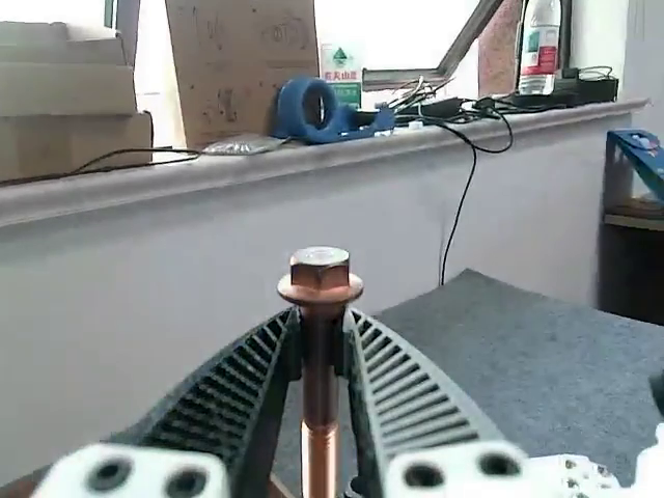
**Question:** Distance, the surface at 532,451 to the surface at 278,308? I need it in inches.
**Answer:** about 12.1 in

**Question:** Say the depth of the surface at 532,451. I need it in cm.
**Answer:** about 41.3 cm

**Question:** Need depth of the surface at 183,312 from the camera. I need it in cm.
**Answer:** about 49.6 cm

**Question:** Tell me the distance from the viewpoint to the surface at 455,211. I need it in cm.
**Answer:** about 75.5 cm

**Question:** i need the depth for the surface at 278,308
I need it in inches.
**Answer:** about 22.6 in

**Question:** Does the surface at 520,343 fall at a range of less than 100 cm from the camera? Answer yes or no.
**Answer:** yes

